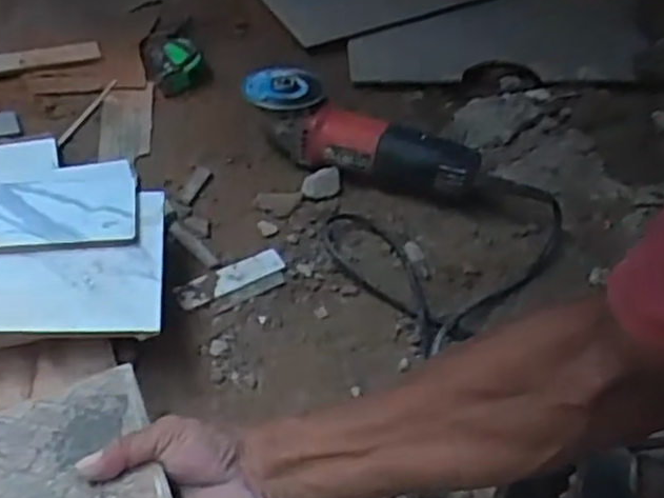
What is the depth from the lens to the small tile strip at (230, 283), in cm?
74.9
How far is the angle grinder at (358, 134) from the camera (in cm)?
85.5
